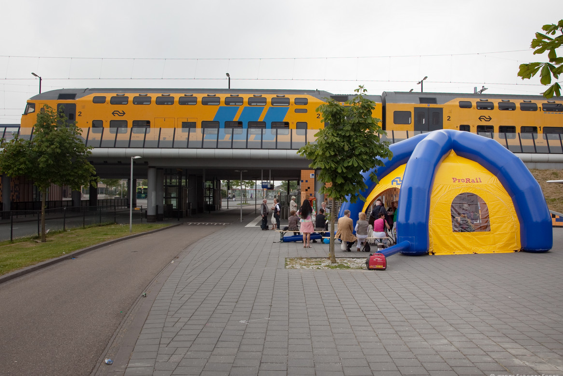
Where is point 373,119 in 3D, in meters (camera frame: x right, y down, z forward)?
(2.42, -1.79, 9.95)

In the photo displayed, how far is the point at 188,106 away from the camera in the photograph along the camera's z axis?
23520 millimetres

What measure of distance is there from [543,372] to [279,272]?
6.08m

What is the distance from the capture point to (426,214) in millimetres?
11422

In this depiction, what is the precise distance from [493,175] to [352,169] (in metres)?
5.66

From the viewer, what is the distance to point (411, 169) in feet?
38.8

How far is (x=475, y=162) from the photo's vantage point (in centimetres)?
1281

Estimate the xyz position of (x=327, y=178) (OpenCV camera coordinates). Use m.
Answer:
(1.21, -0.26, 9.88)

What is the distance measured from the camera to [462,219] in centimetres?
1186

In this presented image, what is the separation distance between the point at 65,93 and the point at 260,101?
499 inches

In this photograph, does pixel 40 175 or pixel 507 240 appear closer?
pixel 507 240

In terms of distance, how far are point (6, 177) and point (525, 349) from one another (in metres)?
31.2

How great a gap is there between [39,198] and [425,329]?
35.8 m

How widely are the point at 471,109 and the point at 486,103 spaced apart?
3.21 ft

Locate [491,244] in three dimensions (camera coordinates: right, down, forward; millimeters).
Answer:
(6550, 1750, 11802)

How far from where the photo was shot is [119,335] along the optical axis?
5.08m

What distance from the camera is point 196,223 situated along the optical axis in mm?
26030

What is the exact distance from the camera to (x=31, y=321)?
9.74 ft

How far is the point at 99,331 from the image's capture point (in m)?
5.14

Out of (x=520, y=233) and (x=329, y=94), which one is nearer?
(x=520, y=233)

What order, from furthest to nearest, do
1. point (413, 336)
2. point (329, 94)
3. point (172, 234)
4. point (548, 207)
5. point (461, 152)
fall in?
point (329, 94), point (172, 234), point (461, 152), point (548, 207), point (413, 336)

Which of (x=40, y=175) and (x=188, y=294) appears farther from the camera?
(x=40, y=175)

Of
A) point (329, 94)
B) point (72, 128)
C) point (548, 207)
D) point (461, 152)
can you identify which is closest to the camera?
point (548, 207)
